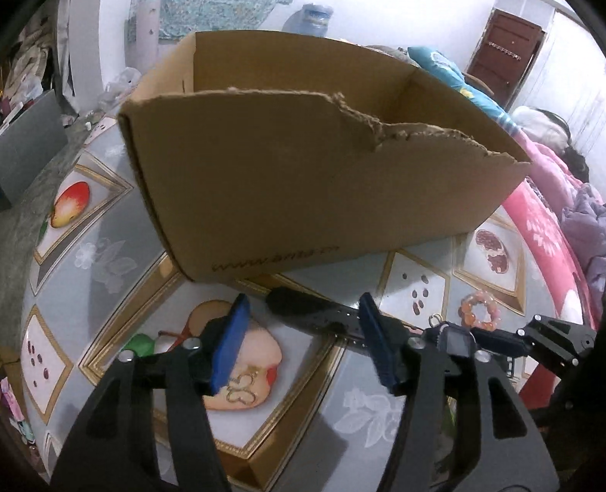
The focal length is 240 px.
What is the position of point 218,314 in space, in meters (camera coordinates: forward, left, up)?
(0.128, 0.049, -0.040)

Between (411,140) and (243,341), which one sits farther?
(243,341)

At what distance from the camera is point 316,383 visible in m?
0.117

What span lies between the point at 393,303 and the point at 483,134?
0.687 feet

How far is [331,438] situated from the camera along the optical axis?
9.9 centimetres

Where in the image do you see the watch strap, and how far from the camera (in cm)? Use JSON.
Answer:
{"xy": [315, 309], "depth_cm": 13.9}

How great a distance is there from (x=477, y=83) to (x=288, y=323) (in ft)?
8.021

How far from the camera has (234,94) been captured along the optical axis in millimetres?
48

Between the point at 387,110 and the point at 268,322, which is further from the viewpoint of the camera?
the point at 387,110

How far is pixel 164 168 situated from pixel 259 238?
0.057m

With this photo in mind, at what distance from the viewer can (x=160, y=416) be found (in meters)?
0.085

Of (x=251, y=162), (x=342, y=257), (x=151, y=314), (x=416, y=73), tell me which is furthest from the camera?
(x=416, y=73)

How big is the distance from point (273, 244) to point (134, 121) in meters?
0.084

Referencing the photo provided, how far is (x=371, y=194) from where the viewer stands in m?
0.101

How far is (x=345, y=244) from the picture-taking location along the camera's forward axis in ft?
0.462

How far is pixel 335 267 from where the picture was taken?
0.163 meters

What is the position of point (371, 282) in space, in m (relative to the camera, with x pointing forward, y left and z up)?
(0.162, -0.049, -0.026)

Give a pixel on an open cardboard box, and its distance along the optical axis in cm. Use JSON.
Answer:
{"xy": [303, 169], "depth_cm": 7.7}

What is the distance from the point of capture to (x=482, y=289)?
182 mm
